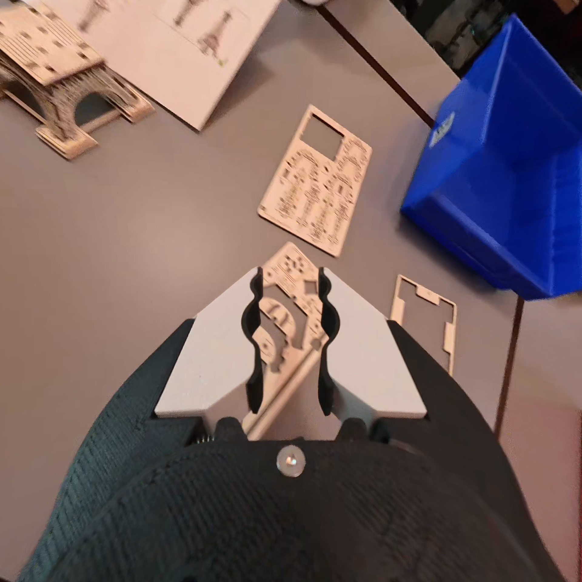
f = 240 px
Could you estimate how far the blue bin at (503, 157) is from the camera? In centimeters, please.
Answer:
42.4 centimeters
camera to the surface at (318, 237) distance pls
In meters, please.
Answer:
0.244 meters
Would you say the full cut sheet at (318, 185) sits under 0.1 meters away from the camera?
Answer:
no
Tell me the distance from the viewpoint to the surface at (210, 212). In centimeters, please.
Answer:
21.1 centimeters
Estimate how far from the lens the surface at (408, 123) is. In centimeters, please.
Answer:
34.8 centimeters
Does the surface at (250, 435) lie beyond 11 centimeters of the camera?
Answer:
yes
